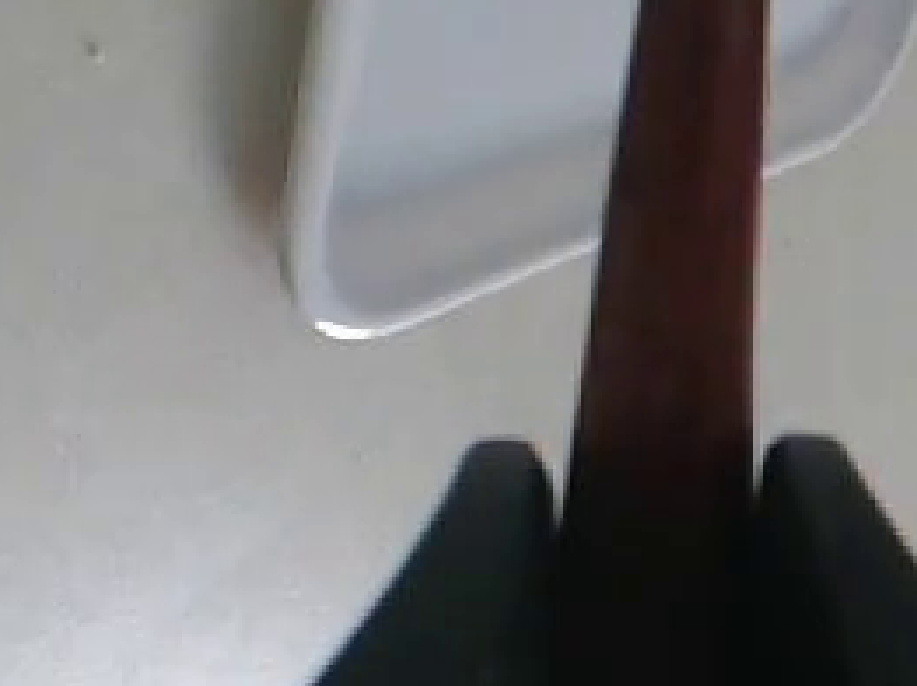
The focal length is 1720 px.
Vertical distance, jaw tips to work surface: 5.4in.
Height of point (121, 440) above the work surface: 0.0in.
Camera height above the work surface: 7.2in.
